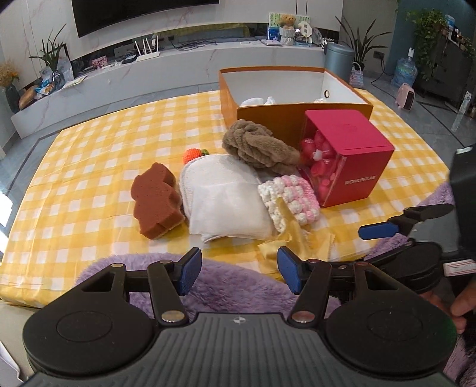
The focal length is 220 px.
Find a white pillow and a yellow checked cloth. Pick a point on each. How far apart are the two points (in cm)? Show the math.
White pillow: at (219, 187), depth: about 32.8 cm
Yellow checked cloth: at (75, 218), depth: about 34.0 cm
Difference across the image: about 29.0 cm
Depth difference = 34.0 - 32.8 = 1.2 cm
Total distance = sqrt(difference across the image^2 + depth difference^2) = sqrt(29.0^2 + 1.2^2) = 29.0 cm
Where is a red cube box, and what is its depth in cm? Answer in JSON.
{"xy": [346, 153], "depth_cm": 26.2}
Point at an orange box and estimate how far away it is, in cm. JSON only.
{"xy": [294, 87], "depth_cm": 53.2}
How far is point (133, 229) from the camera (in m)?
0.33
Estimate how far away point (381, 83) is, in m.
1.90
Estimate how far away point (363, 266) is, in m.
0.09
